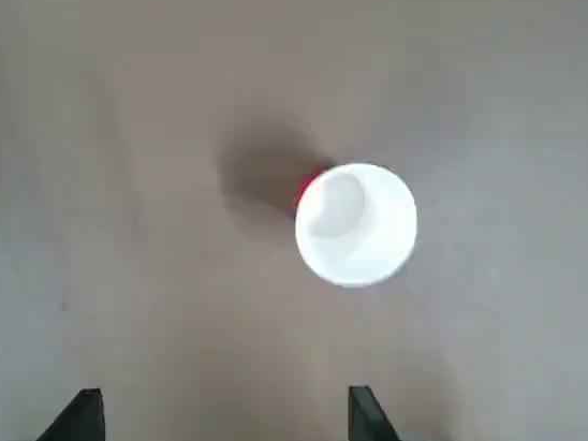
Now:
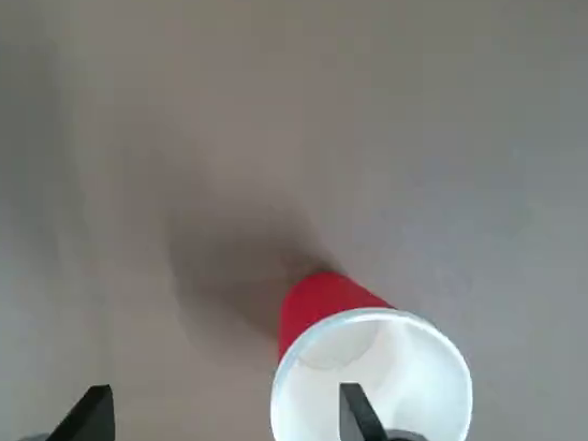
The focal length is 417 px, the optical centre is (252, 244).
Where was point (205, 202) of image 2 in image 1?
[240, 128]
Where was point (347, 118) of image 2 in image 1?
[333, 61]
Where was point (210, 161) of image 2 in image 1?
[242, 99]
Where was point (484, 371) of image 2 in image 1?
[442, 237]
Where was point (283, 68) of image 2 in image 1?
[288, 30]
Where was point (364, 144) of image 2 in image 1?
[346, 79]
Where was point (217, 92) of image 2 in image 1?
[243, 50]
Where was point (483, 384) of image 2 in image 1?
[442, 246]
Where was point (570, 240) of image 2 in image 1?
[495, 137]
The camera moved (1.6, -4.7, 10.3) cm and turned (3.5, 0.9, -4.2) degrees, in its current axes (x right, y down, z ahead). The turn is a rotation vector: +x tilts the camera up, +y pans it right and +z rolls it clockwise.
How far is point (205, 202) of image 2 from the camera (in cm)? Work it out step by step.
Match in image 1: (240, 128)
Lens distortion: small
With the camera's turn undone = (240, 128) rotated by (-3.5, -0.9, 4.2) degrees = (241, 154)
Disparity in y = 154 - 202 = -48 px
Pixels from centre = 154 - 244 = -90 px
Depth = (focal length · move down - pixels from centre · move ahead) / disparity = (417 · (-4.7) - (-90) · 10.3) / (-48) = (-1959.9 - (-927)) / (-48) = -1032.9 / (-48) = 21.5 cm
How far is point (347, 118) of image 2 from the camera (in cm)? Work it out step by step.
Match in image 1: (333, 61)
Lens distortion: small
With the camera's turn undone = (333, 61) rotated by (-3.5, -0.9, 4.2) degrees = (336, 97)
Disparity in y = 97 - 118 = -21 px
Pixels from centre = 97 - 244 = -147 px
Depth = (focal length · move down - pixels from centre · move ahead) / disparity = (417 · (-4.7) - (-147) · 10.3) / (-21) = (-1959.9 - (-1514.1)) / (-21) = -445.8 / (-21) = 21.2 cm
